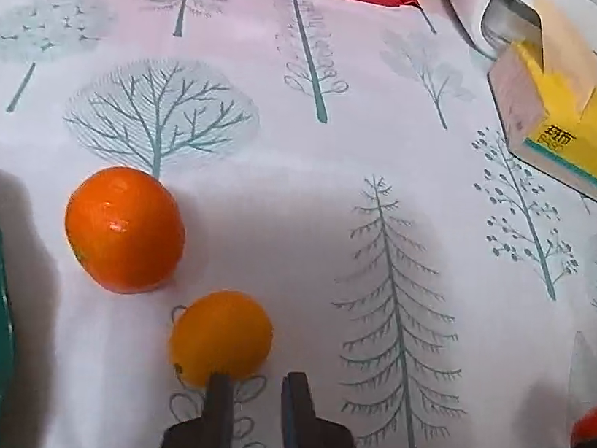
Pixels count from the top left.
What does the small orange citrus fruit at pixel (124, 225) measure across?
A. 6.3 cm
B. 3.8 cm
B. 3.8 cm
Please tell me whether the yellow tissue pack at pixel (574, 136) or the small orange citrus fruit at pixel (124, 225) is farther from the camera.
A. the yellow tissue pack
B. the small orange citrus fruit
A. the yellow tissue pack
